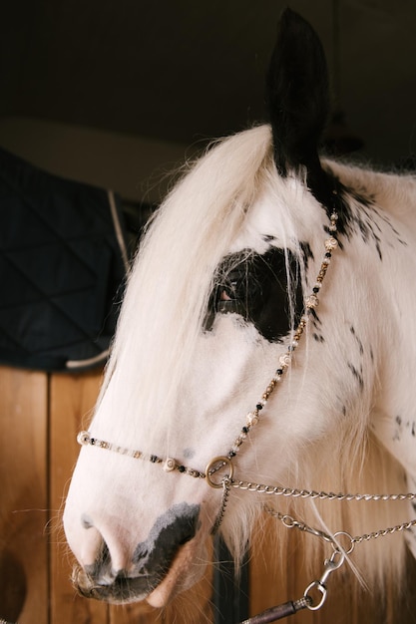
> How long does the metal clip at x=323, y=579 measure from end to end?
roughly 3.3 in
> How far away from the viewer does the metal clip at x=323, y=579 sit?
roughly 29.6 in
